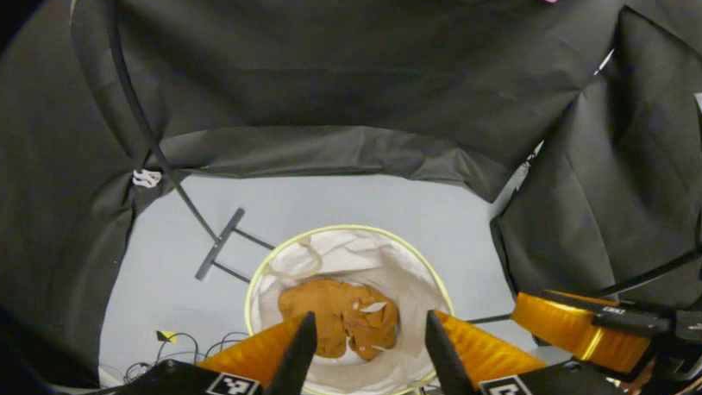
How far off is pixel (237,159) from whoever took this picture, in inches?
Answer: 35.0 in
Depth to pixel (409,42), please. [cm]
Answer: 53.7 cm
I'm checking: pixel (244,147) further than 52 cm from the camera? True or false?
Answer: true
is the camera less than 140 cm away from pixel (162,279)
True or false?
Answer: true
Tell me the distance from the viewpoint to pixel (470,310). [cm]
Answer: 83.9 cm
